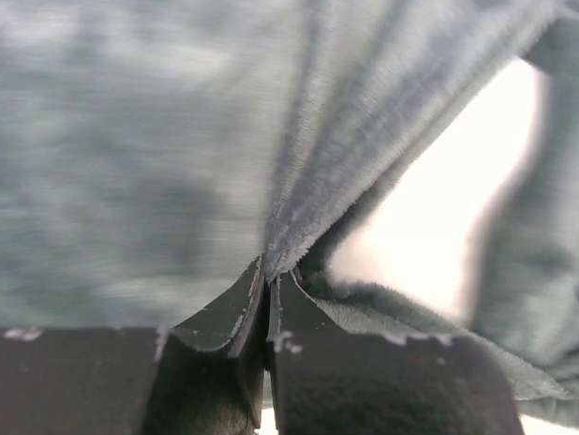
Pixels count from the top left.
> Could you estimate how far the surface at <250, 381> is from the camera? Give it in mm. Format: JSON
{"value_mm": 78}
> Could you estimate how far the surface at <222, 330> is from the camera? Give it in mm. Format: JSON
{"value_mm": 77}
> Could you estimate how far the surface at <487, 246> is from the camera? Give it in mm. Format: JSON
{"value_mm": 209}
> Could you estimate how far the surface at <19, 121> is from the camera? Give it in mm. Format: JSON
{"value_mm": 177}
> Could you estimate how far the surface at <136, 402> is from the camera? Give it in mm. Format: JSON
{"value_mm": 30}
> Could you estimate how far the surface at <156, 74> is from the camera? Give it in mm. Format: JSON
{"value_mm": 187}
